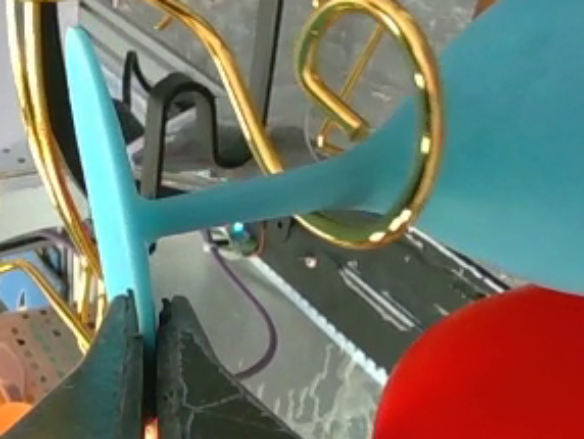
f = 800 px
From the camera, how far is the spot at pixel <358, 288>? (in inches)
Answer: 22.8 in
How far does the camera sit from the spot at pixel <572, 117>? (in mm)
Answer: 149 mm
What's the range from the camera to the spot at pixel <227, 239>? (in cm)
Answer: 70.4 cm
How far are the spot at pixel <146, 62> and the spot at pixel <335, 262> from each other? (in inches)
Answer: 12.2 in
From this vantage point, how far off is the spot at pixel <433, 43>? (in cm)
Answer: 48.0 cm
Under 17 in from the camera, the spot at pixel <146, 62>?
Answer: No
